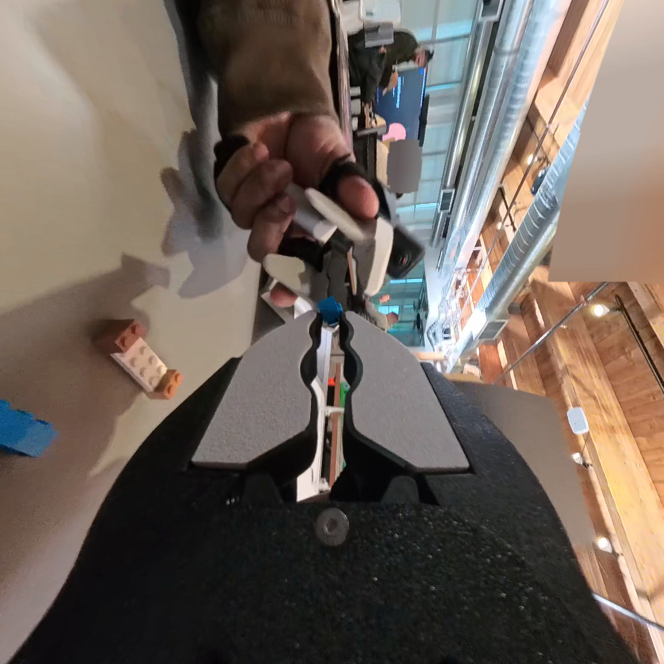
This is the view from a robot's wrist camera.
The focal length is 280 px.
1. Find the depth of the loose blue brick at pixel (21,431).
In camera coordinates, the loose blue brick at pixel (21,431) has a depth of 9.5 cm.
2. The surface at (178,137) and the surface at (619,417): which is further from the camera?
Of the surface at (178,137) and the surface at (619,417), the one farther from the camera is the surface at (619,417).
3. Compute the depth of the small blue brick at pixel (330,310) in camera coordinates.
The small blue brick at pixel (330,310) has a depth from the camera of 13.1 cm.
4. Estimate the real-world distance between the surface at (178,137) and the small blue brick at pixel (330,310).
A string stretched from the surface at (178,137) to the small blue brick at pixel (330,310) would measure 16.8 cm.
5. Tell me how far into the scene the surface at (353,404) sits, measured from the camera.
In this image, the depth of the surface at (353,404) is roughly 7.9 cm.
6. Which object has the greater depth, the surface at (271,72) or the surface at (642,624)?
Depth comparison of the surface at (271,72) and the surface at (642,624): the farther is the surface at (642,624).
